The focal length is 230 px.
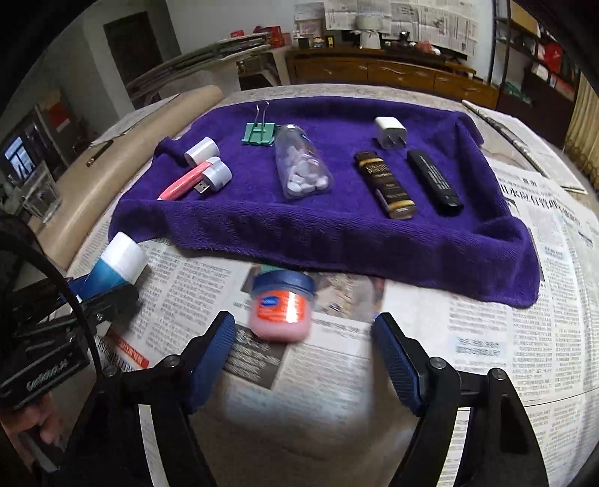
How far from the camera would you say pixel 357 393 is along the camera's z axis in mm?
101

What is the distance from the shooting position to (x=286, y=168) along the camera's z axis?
177 millimetres

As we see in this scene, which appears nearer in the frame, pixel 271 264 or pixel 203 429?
pixel 203 429

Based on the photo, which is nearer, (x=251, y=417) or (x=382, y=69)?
(x=251, y=417)

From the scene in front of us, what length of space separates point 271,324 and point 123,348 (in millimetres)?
129

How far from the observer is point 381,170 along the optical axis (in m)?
0.172

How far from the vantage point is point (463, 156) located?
0.171 meters

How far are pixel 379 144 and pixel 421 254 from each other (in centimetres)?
15.5

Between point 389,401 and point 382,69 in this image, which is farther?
point 382,69

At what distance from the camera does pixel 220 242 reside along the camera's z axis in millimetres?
153

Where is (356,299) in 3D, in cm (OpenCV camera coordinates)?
(3.1, 2.5, 13.1)

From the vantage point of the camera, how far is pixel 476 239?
0.100 m

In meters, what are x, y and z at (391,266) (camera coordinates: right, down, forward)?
(0.050, 0.006, 0.126)

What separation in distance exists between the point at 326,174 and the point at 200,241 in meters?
0.109

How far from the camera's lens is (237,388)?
0.109 m

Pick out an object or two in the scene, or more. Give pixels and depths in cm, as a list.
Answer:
- brown-and-gold tube (386, 185): 16.2 cm
- black stick (434, 184): 15.8 cm

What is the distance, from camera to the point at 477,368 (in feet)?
0.309

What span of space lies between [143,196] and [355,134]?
23.4cm
